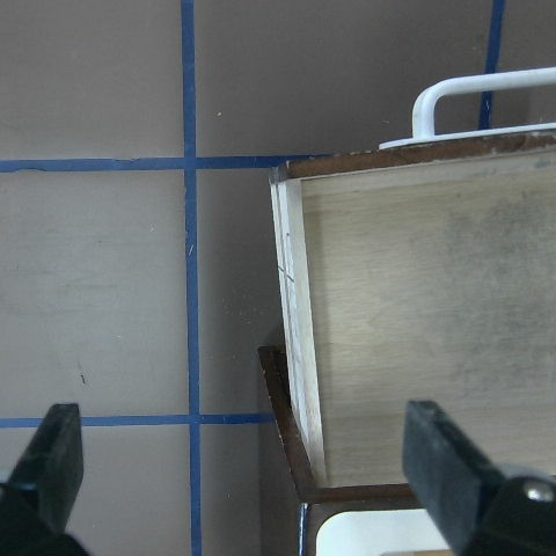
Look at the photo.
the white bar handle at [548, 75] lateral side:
Right.
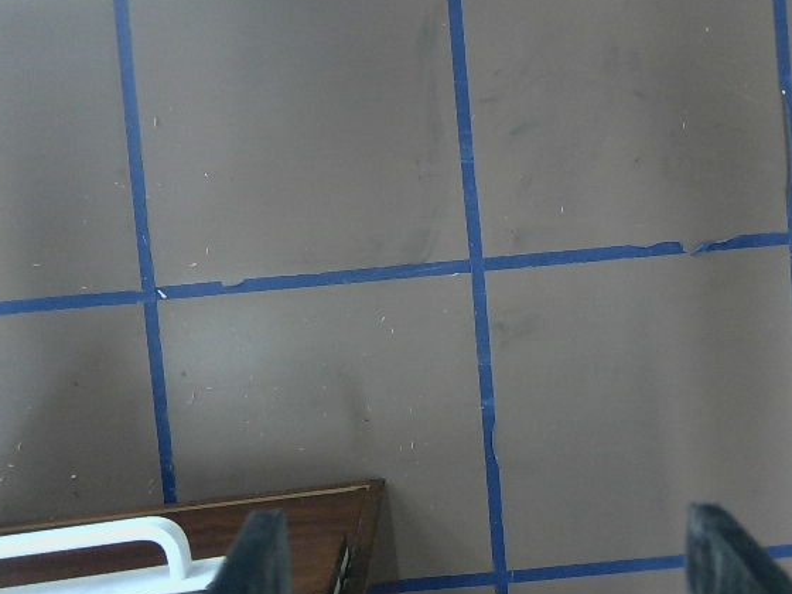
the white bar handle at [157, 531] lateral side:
Left.
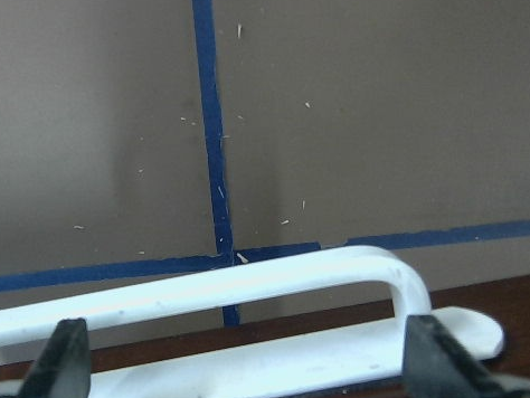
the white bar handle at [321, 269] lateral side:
Right.
